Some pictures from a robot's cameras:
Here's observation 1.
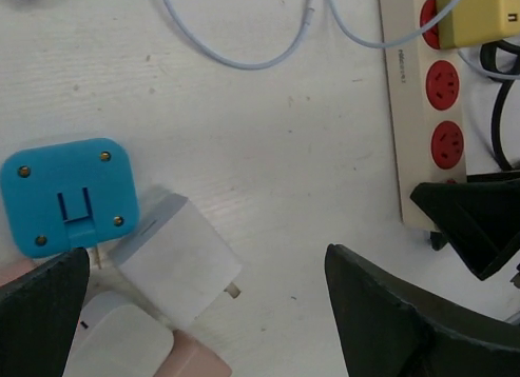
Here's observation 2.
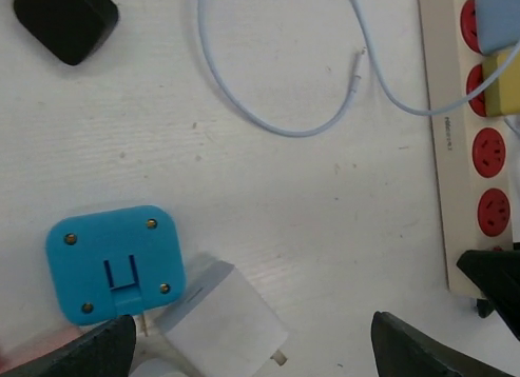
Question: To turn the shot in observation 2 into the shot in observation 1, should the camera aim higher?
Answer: No.

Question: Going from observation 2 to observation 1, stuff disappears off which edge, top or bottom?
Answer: Top.

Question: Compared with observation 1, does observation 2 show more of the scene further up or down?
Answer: Up.

